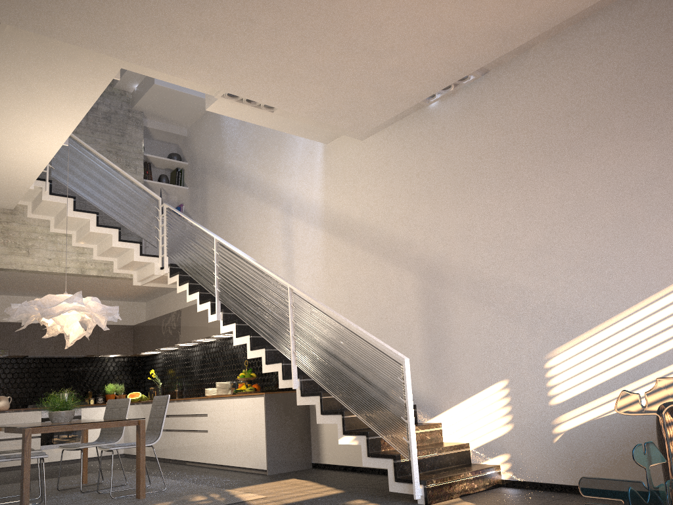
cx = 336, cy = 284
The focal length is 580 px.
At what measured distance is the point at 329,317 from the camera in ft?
16.9

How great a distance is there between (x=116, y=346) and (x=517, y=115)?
7.92 m

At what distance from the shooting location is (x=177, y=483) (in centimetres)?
607

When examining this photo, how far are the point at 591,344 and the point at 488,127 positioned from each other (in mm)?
2077

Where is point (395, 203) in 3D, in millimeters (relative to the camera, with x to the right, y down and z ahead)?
(602, -829, 5956)

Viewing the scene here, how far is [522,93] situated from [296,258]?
11.1 ft

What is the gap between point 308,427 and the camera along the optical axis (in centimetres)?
677

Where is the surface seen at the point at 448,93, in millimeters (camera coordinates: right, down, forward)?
(1044, -1784, 5424)

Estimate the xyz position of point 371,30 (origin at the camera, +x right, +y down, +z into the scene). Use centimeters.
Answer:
(25, -186, 426)

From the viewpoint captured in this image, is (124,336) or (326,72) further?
(124,336)

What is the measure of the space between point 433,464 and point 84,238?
5.91 meters

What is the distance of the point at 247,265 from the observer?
6.31 meters

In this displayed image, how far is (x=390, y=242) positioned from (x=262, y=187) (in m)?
2.72

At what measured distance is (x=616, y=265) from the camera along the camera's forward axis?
4.16 metres

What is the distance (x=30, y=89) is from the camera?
498 cm

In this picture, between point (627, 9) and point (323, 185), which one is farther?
point (323, 185)

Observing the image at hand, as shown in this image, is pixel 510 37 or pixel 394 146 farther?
pixel 394 146

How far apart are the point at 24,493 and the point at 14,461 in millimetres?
4729

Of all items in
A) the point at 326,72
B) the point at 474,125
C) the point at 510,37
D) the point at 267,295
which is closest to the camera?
the point at 510,37

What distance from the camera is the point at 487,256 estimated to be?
16.5ft

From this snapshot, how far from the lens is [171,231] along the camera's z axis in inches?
313

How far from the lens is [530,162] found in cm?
476

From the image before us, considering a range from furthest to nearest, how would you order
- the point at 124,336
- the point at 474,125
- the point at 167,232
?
1. the point at 124,336
2. the point at 167,232
3. the point at 474,125
